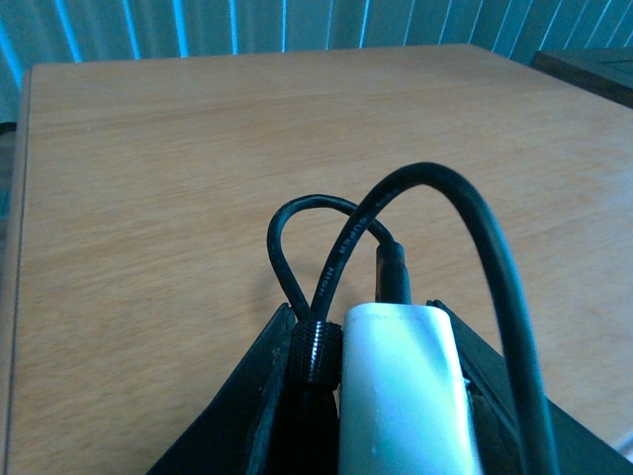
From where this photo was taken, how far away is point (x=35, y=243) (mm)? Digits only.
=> 176
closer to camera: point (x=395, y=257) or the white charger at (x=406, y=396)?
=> white charger at (x=406, y=396)
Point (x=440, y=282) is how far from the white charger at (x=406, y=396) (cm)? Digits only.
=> 12.0
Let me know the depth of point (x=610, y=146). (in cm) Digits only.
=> 32.2
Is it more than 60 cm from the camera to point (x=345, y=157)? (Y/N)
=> N
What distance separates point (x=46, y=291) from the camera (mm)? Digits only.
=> 155
